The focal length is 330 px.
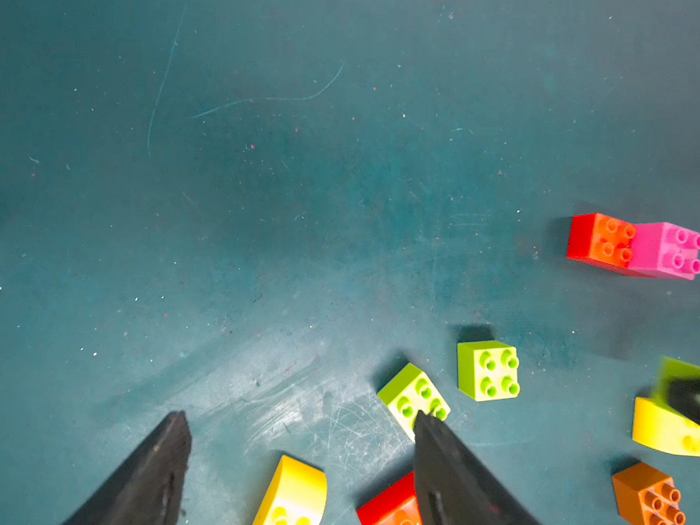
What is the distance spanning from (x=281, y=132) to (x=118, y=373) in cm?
17.4

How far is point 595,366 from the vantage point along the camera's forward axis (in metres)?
0.285

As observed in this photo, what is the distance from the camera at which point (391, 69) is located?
23.4 centimetres

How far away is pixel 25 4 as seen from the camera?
166 mm

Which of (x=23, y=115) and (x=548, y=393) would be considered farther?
(x=548, y=393)

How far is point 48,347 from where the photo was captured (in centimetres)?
17.3

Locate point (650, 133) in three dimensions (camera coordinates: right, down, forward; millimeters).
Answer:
(238, -98, 298)

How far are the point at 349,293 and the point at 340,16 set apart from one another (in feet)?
0.582

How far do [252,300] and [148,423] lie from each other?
9.3 cm

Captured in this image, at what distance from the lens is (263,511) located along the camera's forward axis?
0.201m

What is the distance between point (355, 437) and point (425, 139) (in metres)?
0.198

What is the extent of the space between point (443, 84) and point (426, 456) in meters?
0.231

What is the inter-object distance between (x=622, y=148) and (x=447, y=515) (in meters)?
0.313

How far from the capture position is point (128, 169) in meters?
0.184

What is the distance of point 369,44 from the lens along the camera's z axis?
22.9 cm

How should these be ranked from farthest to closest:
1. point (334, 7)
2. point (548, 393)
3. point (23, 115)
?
1. point (548, 393)
2. point (334, 7)
3. point (23, 115)

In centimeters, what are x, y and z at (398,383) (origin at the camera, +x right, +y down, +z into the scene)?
(3.0, 7.5, 22.9)

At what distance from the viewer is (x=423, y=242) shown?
241 millimetres

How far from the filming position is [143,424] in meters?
0.189

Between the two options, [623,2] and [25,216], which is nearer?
[25,216]

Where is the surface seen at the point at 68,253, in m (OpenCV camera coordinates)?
(-0.168, -0.005, 0.175)

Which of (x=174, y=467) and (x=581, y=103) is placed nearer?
(x=174, y=467)

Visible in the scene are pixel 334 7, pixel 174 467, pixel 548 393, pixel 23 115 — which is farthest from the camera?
pixel 548 393
